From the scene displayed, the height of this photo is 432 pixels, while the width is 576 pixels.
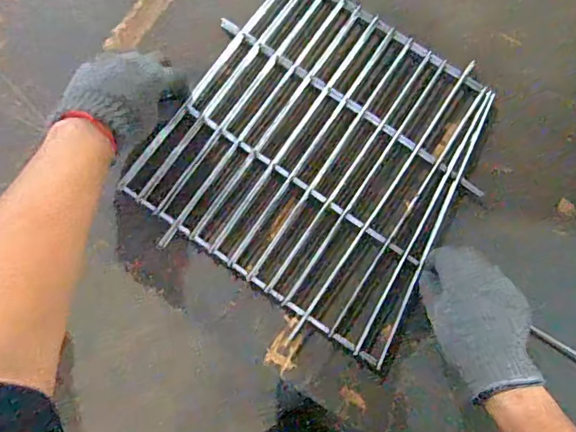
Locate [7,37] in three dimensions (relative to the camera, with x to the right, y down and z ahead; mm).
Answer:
(-335, -214, 569)

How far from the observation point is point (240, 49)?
57.1 cm

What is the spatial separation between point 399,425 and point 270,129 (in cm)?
35.2

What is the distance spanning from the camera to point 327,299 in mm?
524

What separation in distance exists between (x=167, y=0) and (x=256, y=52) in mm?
138

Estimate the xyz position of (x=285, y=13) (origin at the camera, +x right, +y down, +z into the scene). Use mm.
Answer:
(-2, -254, 580)

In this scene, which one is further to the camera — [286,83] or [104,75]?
[286,83]

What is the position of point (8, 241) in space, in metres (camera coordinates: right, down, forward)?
(-0.179, 0.016, 0.312)

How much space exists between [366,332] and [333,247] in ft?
0.323

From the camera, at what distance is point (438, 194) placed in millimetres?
542

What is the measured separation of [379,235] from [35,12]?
48.8 centimetres

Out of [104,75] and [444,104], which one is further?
[444,104]

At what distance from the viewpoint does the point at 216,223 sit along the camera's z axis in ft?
1.766

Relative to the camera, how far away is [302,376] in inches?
20.18

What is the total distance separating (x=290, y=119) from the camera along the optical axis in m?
0.561

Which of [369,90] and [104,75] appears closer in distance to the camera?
[104,75]

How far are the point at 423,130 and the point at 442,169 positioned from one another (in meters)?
0.052

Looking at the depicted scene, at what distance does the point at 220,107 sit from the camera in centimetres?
55.8

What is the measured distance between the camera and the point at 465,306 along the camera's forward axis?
44.9 centimetres

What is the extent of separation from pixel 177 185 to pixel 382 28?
0.316m

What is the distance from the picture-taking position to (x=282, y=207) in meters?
0.540
